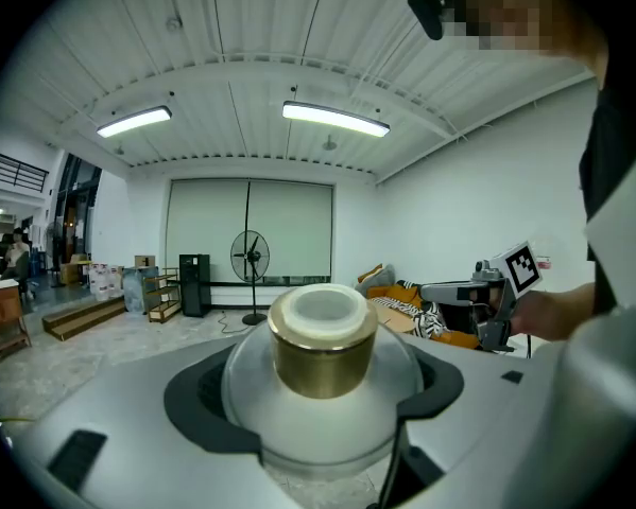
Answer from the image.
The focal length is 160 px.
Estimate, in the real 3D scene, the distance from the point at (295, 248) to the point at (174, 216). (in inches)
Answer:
About 107.7 in.
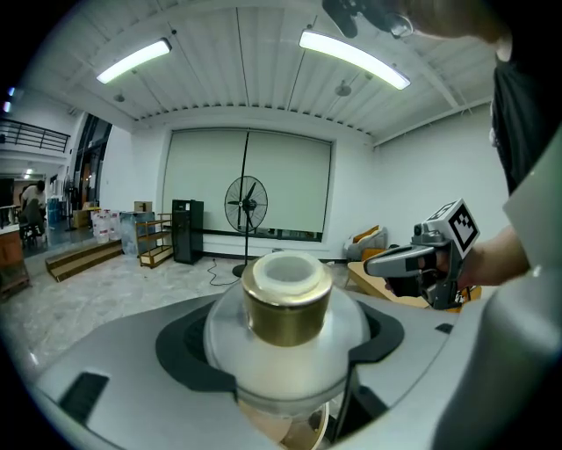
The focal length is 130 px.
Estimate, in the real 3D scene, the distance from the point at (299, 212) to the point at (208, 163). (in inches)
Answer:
About 84.1 in.
